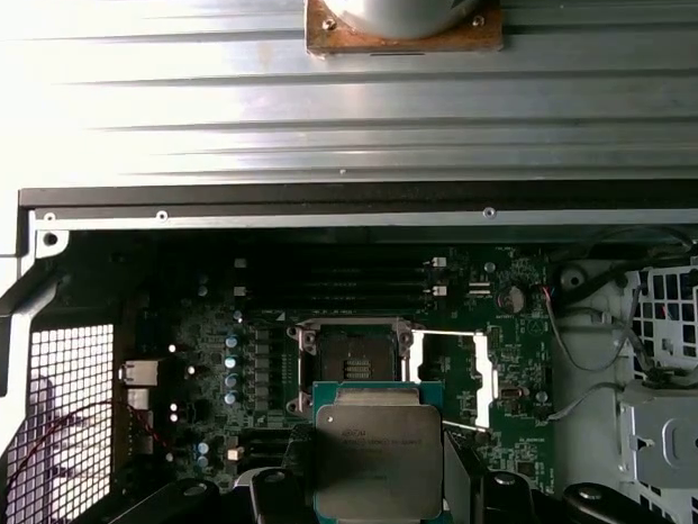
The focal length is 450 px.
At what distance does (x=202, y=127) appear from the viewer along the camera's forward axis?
1.187ft

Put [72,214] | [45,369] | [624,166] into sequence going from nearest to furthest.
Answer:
[72,214] → [45,369] → [624,166]

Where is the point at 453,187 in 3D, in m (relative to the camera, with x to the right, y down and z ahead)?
(0.043, -0.031, 0.184)

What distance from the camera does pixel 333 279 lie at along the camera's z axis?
33.2 cm

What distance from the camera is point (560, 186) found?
0.184 metres

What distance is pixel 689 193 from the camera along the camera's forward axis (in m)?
0.182

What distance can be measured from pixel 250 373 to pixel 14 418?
0.505 ft

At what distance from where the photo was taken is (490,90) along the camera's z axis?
35.8cm

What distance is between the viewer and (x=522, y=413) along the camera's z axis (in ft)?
1.051

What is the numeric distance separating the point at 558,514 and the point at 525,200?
0.120 metres

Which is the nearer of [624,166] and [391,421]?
[391,421]

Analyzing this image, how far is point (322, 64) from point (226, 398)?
27.2 cm

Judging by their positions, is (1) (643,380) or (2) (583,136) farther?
(2) (583,136)

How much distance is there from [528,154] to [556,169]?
0.025 m

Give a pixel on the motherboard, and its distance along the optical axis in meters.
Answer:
(509, 352), 0.325 meters

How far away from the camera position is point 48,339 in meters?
0.238

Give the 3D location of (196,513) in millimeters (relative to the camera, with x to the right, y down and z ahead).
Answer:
(-33, 55, 95)

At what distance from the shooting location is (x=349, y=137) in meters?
0.358
